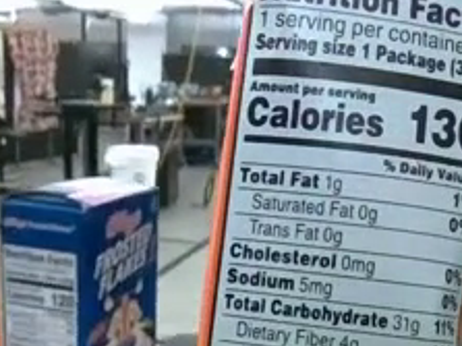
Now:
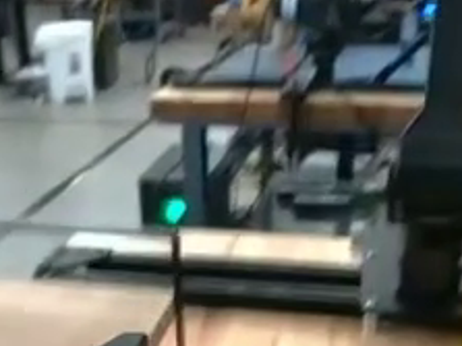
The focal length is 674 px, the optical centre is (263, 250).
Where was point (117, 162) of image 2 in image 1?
[177, 278]
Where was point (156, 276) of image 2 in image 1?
out of view
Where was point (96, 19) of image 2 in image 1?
[162, 143]
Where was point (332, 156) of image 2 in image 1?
hidden
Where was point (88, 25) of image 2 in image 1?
[154, 148]
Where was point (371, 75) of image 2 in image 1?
hidden
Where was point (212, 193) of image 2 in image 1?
hidden
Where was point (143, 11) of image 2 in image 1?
[205, 138]
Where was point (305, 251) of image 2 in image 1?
out of view
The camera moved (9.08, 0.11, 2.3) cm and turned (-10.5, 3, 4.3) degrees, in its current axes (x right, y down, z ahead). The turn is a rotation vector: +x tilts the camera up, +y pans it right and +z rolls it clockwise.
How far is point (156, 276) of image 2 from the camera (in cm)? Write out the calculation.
Same point in image 1: out of view, so can't triangulate
Depth ≈ 67.4 cm
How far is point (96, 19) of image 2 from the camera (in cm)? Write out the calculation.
Same point in image 1: (162, 143)
Lens distortion: small
Without the rotation = (162, 143) rotated by (10.5, -3, -4.3) degrees = (107, 19)
Parallax in x = 107 - 96 = 11 px
Pixels from centre = 107 - 263 = -156 px
Depth = (focal length * move right - pixels from centre * move ahead) / parallax = (674 * 9.08 - (-156) * 2.3) / 11 = (6119.92 - (-358.8)) / 11 = 6478.72 / 11 = 589.0 cm
